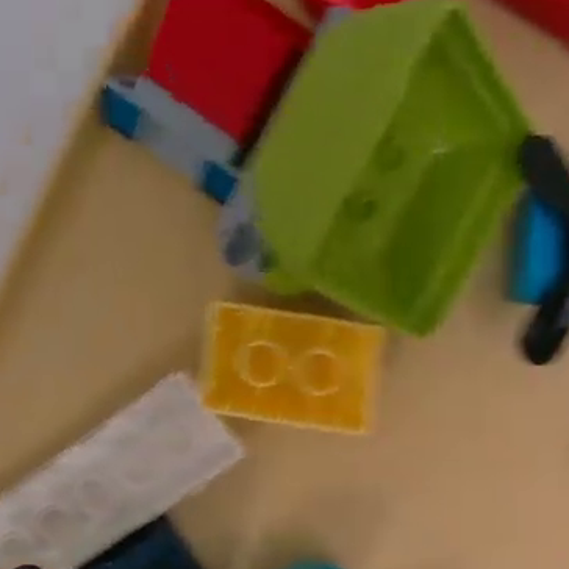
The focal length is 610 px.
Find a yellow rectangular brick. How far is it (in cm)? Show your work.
Position in the image: (293, 368)
Edge pixels: (204, 356), (377, 380)
Size in the image = √((377 − 204)² + (380 − 356)²) = 175 px
Physical size ≈ 5.0 cm
Depth = focal length × physical size ÷ size in the image = 610 × 5.0 ÷ 175 = 17.4 cm
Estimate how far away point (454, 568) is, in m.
0.209
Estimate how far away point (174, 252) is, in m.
0.194
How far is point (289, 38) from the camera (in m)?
0.156
